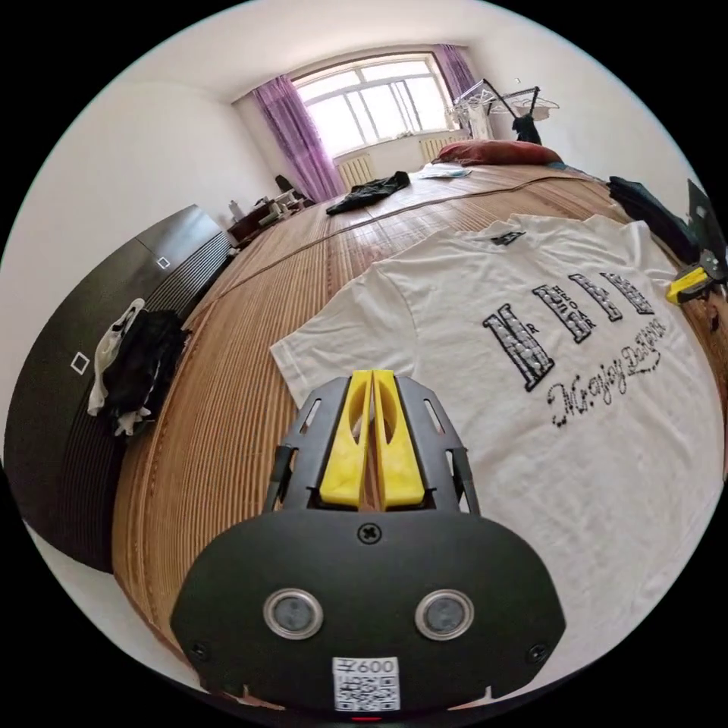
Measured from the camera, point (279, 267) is 67 cm away.
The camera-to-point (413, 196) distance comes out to 68 cm.
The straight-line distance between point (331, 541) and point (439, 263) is 42 cm.
